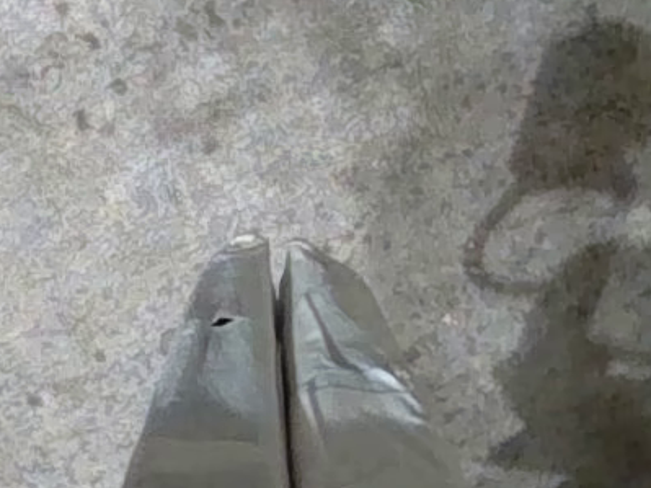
[request] I'd like the distance from the camera to point <80, 119>.
Options: 32.6 inches | 63.2 inches | 16.8 inches
[reply] 16.8 inches
[request] How far is point <531, 8> from where the picture was taken?
Options: 16.9 inches | 27.3 inches | 6.5 inches | 10.5 inches
[reply] 16.9 inches
[request] What distance is point <553, 160> from the camera at?
Options: 73.2 inches | 17.7 inches | 148.8 inches | 36.0 inches
[reply] 17.7 inches
[request] Tell me how far into the scene point <460, 366> sits, measured from the camera.
Options: 40.0 inches | 12.9 inches | 18.8 inches | 27.4 inches
[reply] 18.8 inches
[request] Depth of point <470, 276> from the viewer?
Options: 36.5 inches | 146.3 inches | 18.3 inches | 73.1 inches
[reply] 18.3 inches
[request] So is point <405, 172> further from the camera than 7 inches, would you say?
Options: Yes | No
[reply] Yes
[request] Looking at this photo, what's the depth of point <67, 36>?
Options: 24.1 inches | 11.2 inches | 16.4 inches
[reply] 16.4 inches
[request] Estimate, in the real 3D scene, the distance from point <67, 36> to point <553, 160>.
Options: 1.7 inches | 7.9 inches | 0.8 inches | 3.7 inches
[reply] 7.9 inches
